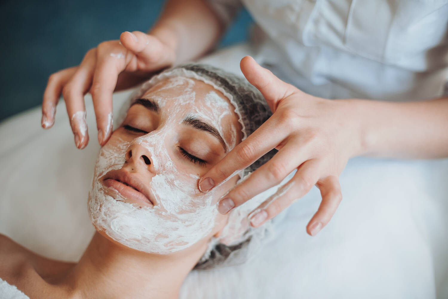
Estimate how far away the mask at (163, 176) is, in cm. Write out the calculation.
Opposite edges: (167, 78), (166, 254)
Physical size ≈ 16.1 cm
Apparent size = √((167 - 166)² + (254 - 78)²) = 176 px
Focal length ≈ 620 px
Distance from the camera = focal length × physical size / apparent size = 620 × 16.1 / 176 = 56.7 cm
